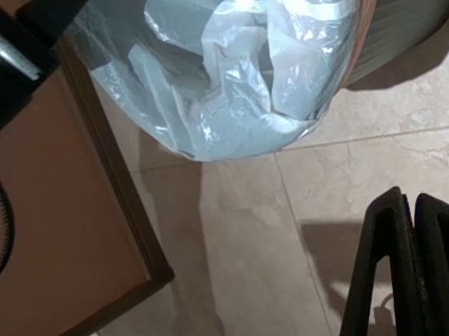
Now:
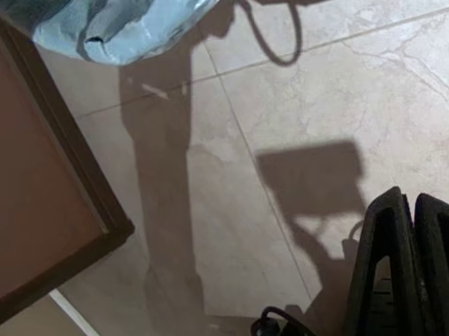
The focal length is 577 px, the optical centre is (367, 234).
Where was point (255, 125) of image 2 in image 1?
[303, 198]
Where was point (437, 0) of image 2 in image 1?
out of view
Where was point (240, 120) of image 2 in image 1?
[289, 192]
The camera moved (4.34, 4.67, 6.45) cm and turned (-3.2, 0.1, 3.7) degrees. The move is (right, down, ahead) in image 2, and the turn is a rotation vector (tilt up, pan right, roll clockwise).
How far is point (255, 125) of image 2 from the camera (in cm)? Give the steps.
In image 1: (303, 198)
Lens distortion: small
Corrected for the turn = (303, 198) rotated by (3.2, -0.1, -3.7) degrees = (298, 170)
Shift in y = 170 − 125 = 45 px
Pixels from centre = 170 − 234 = -64 px
Depth = (focal length × move down − pixels from centre × move ahead) / shift = (577 × 4.67 − (-64) × 6.45) / 45 = (2694.59 − (-412.8)) / 45 = 3107.39 / 45 = 69.1 cm
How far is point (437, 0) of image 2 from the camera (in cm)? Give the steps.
In image 1: out of view, so can't triangulate
Depth by eye ≈ 51.4 cm
